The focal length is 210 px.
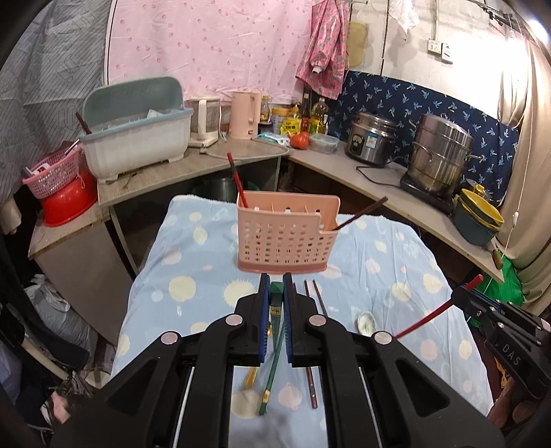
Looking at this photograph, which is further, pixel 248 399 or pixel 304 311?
pixel 248 399

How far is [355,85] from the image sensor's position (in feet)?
3.54

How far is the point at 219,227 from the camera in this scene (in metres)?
0.49

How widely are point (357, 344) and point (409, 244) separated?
0.56 m

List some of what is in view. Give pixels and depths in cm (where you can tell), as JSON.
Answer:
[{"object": "dish tub", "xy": [137, 137], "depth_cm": 51.4}, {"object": "pink basket", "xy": [55, 172]}, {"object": "pink perforated utensil holder", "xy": [285, 237], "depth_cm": 36.5}, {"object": "rice cooker", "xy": [370, 141], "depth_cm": 92.1}, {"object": "pink kettle", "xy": [244, 114], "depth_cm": 90.7}, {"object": "steamer pot", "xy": [437, 159], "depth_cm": 63.8}]

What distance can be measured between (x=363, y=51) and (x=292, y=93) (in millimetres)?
607

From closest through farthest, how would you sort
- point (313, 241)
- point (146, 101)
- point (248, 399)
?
point (248, 399) → point (313, 241) → point (146, 101)

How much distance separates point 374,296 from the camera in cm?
38.2

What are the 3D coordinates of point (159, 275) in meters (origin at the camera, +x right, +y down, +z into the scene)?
(-0.228, 0.101, 0.361)

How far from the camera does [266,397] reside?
0.715 ft

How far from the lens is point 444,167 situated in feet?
2.10

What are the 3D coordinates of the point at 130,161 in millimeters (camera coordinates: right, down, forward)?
(-470, -200, 543)

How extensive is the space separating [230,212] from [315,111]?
3.006 feet

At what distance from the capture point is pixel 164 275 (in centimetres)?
36.3

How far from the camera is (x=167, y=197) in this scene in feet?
3.07

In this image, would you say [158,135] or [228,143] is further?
[228,143]

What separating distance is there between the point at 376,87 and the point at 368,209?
3.718 ft

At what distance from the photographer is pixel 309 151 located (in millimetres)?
1039
